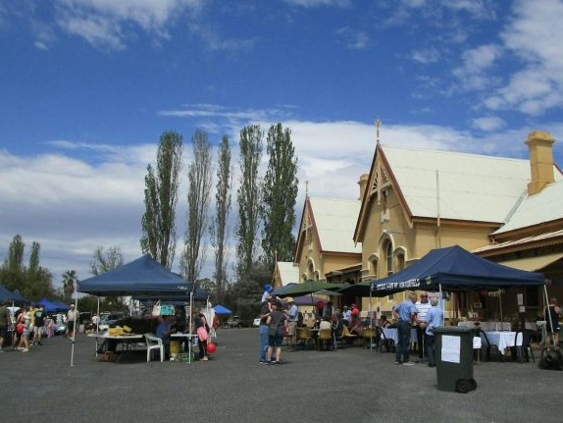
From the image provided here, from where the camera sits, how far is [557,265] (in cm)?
2134

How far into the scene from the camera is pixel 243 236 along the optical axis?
163 feet

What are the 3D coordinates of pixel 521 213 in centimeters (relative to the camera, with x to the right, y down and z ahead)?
(1058, 9, 2660)

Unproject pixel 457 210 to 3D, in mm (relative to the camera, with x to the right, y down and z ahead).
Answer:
(8061, -42, 27638)

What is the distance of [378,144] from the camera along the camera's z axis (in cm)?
3053

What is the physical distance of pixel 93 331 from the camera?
40.3 metres

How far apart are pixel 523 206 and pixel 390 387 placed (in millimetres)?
18684

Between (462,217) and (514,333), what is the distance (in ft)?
40.4

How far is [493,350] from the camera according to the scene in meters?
15.6

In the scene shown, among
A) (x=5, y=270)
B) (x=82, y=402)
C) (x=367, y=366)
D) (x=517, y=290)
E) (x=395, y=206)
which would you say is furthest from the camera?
(x=5, y=270)

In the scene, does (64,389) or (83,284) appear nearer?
(64,389)

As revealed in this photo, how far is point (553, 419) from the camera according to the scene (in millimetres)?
7976

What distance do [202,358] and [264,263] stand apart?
32210 mm

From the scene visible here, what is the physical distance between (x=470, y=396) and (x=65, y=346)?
20.2 meters

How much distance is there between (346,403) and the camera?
956 centimetres

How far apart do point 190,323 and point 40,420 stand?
10080mm

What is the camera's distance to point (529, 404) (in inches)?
357

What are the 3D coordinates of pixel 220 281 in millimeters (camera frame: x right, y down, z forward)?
(-5180, 5893, 51195)

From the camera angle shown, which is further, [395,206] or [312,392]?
[395,206]

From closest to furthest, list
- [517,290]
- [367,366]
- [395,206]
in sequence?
1. [367,366]
2. [517,290]
3. [395,206]

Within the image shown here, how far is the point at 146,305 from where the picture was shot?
49.0 metres

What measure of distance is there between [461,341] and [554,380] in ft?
8.07

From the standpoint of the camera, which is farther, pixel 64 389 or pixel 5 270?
pixel 5 270
